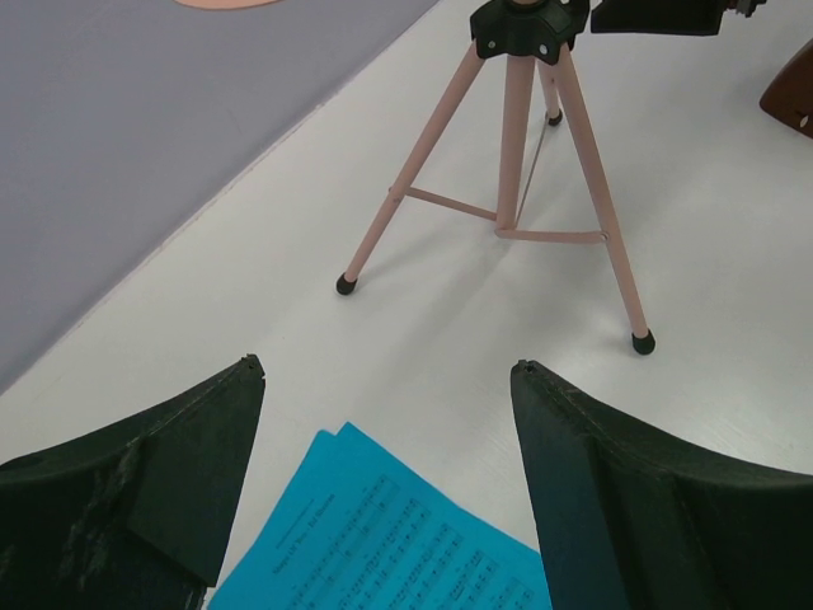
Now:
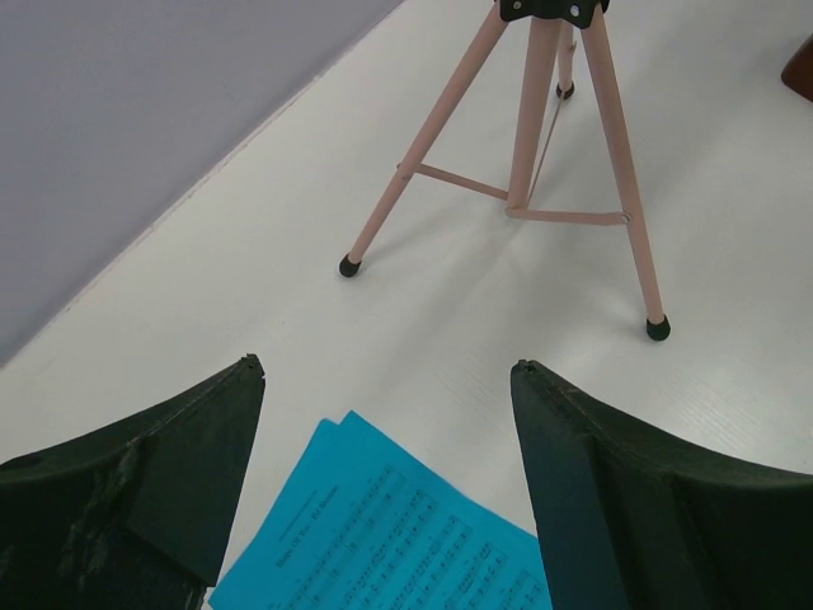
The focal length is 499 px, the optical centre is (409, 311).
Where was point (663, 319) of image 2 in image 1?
[648, 333]
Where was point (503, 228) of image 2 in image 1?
[494, 247]
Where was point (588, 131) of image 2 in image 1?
[576, 155]
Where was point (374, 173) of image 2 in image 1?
[372, 196]
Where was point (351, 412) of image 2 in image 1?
[347, 423]
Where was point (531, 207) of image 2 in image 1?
[519, 228]
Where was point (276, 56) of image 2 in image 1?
[280, 87]
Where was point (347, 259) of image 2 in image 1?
[343, 278]
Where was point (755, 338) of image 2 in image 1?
[737, 352]
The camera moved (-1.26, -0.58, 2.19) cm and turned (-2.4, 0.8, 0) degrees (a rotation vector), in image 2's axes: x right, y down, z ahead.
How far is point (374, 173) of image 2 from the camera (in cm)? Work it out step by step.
Match in image 1: (372, 196)
Lens distortion: small
Corrected for the turn = (372, 196) rotated by (2.4, -0.8, 0) degrees = (365, 174)
Shift in x = 365 - 374 = -9 px, too small to triangulate
Depth by eye ≈ 56.7 cm
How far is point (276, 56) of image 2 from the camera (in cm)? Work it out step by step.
Match in image 1: (280, 87)
Lens distortion: small
Corrected for the turn = (280, 87) rotated by (2.4, -0.8, 0) degrees = (270, 60)
Shift in x = 270 - 276 = -6 px, too small to triangulate
Depth by eye ≈ 57.0 cm
